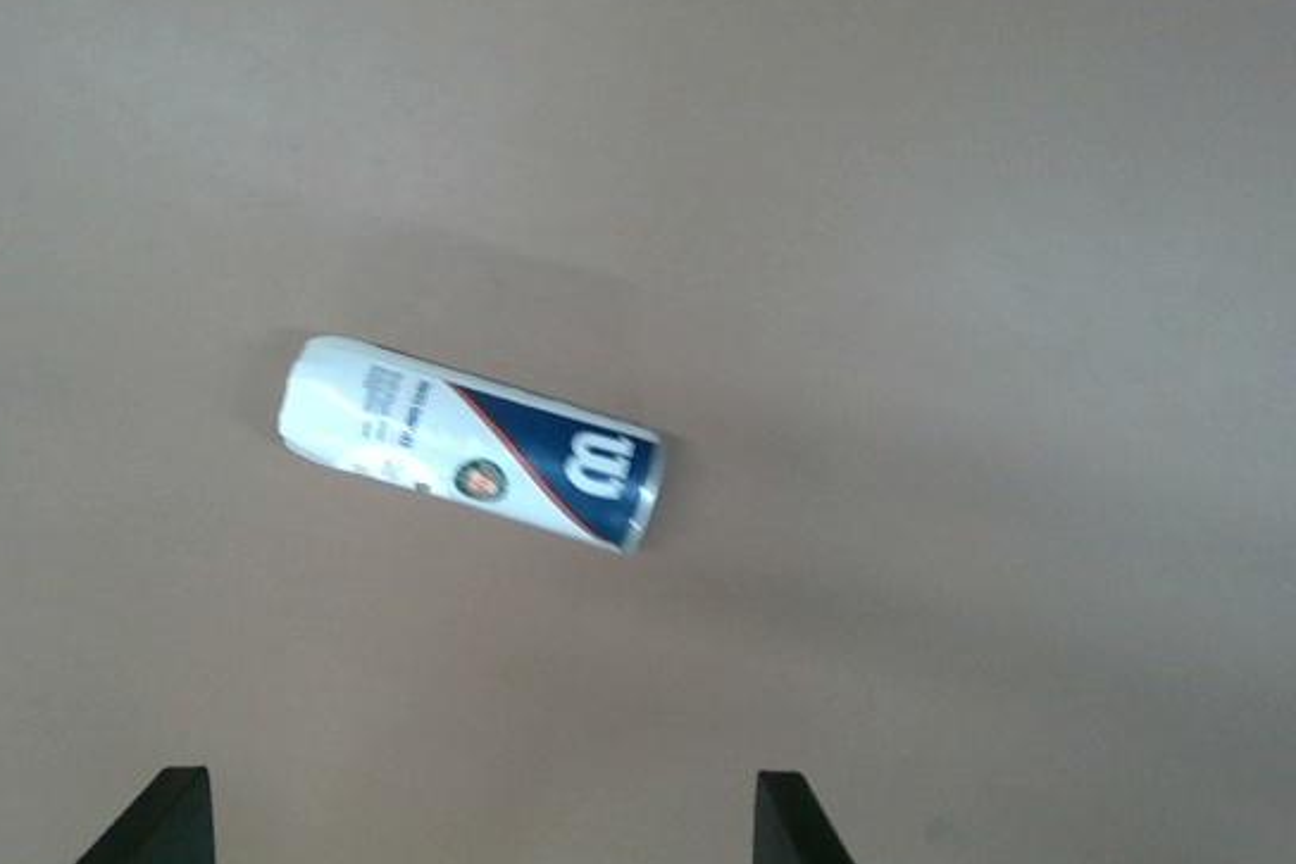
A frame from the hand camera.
Input: Looking at the picture, what's the actual width of the can at <368, 410>? Measure in mm. Tell me briefly.
Output: About 70 millimetres across.
Input: How far off is the can at <368, 410> from whoever took this picture? Measure in mm. Tell me briefly.
Output: 505 millimetres from the camera.
Input: How long would the can at <368, 410> be if I held it up to a ruler? Measure in mm. Tell me briefly.
Output: Around 213 millimetres long.
